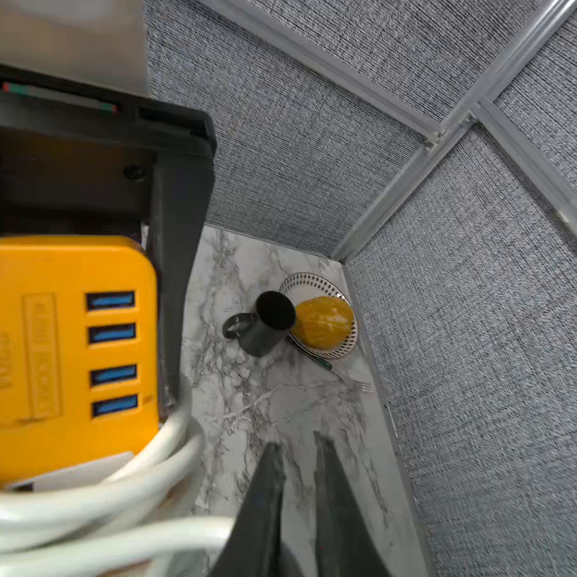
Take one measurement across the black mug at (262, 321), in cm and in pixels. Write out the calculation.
Real size ≈ 12.0 cm
Endpoints: (239, 345), (287, 297)
Size in the image = √((287 - 239)² + (345 - 297)²) = 68 px
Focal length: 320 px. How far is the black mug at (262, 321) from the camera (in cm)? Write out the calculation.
Distance = focal length · real size / size in the image = 320 · 12.0 / 68 = 56.5 cm
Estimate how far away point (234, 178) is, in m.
0.737
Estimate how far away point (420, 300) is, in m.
0.741
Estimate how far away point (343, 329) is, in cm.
67.8
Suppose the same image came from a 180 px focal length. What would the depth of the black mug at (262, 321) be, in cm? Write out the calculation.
Distance = focal length · real size / size in the image = 180 · 12.0 / 68 = 31.8 cm
